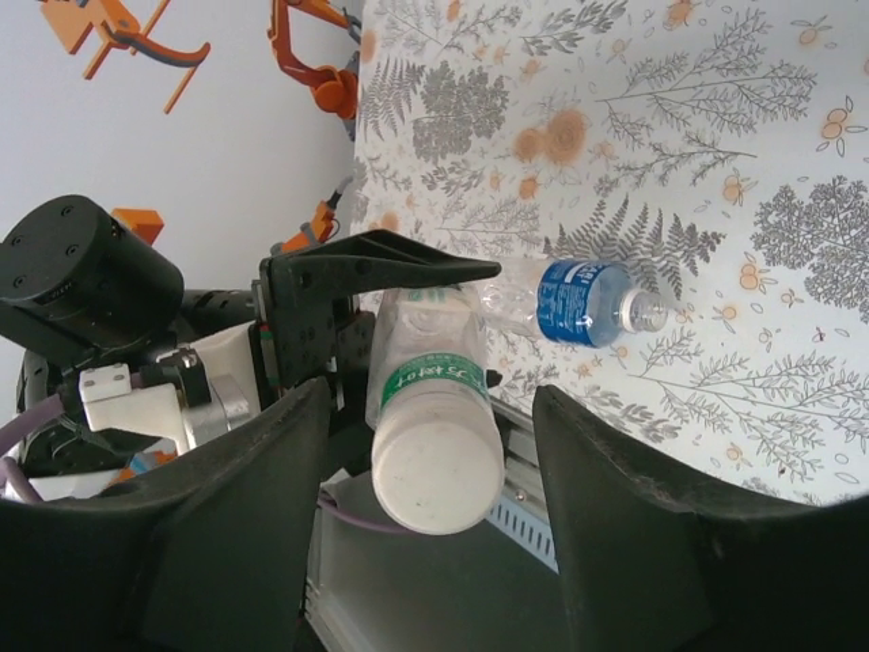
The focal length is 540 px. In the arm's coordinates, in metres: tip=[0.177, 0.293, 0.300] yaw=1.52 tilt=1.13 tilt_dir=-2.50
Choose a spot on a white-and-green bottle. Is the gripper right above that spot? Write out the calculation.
White-and-green bottle: at (432, 435)
Spot straight below the gripper: (818, 329)
Error right in the picture ≈ -0.005 m
Error up in the picture ≈ -0.014 m
Picture right, in the arm's axes = (cos(yaw), sin(yaw)) = (cos(1.52), sin(1.52)) = (0.051, 0.999)
Picture up, in the arm's axes = (-sin(yaw), cos(yaw)) = (-0.999, 0.051)
Move = error right × picture right + error up × picture up = -0.005 × (0.051, 0.999) + (-0.014) × (-0.999, 0.051) = (0.014, -0.006) m
Target = tip + move = (0.177, 0.293) + (0.014, -0.006) = (0.191, 0.287) m
Length of the move = √(0.014² + (-0.006)²) = 0.015 m
Lined up (within 0.02 m)? 0.015 < 0.02, so yes
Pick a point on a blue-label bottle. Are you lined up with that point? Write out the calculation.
Blue-label bottle: at (577, 303)
Spot straight below the gripper: (818, 329)
Error right in the picture ≈ -0.130 m
Error up in the picture ≈ 0.010 m
Picture right, in the arm's axes = (cos(yaw), sin(yaw)) = (cos(1.52), sin(1.52)) = (0.051, 0.999)
Picture up, in the arm's axes = (-sin(yaw), cos(yaw)) = (-0.999, 0.051)
Move = error right × picture right + error up × picture up = -0.130 × (0.051, 0.999) + 0.010 × (-0.999, 0.051) = (-0.017, -0.129) m
Target = tip + move = (0.177, 0.293) + (-0.017, -0.129) = (0.160, 0.164) m
Length of the move = √((-0.017)² + (-0.129)²) = 0.130 m
Lined up (within 0.02 m)? 0.130 ≥ 0.02, so no
